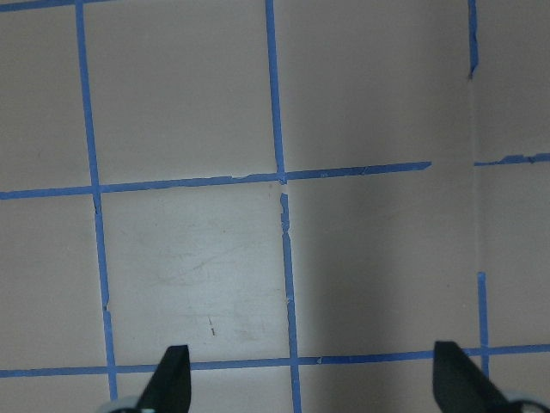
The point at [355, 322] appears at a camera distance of 20.0 in.
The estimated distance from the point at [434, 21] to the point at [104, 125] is 16.9 in.
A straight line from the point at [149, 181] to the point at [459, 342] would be 17.5 in long.
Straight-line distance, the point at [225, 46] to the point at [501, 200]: 15.4 in.
